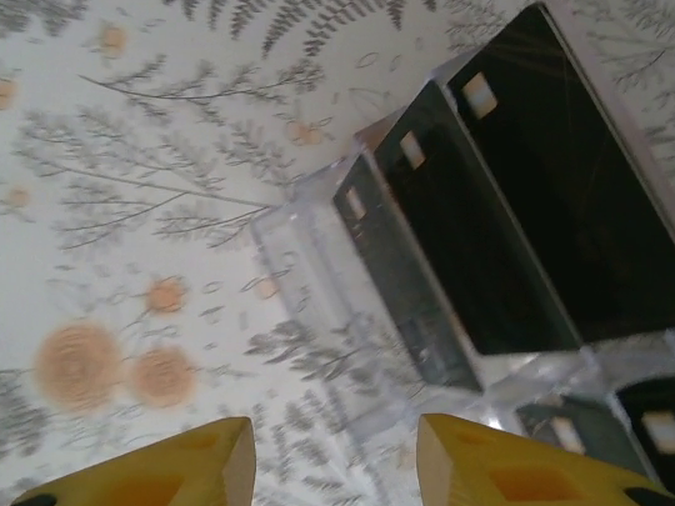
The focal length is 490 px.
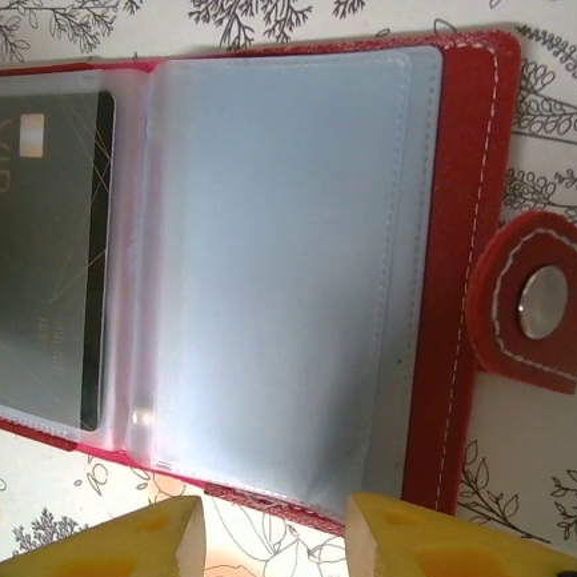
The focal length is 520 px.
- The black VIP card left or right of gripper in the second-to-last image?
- Right
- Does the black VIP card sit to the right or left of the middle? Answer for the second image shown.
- Left
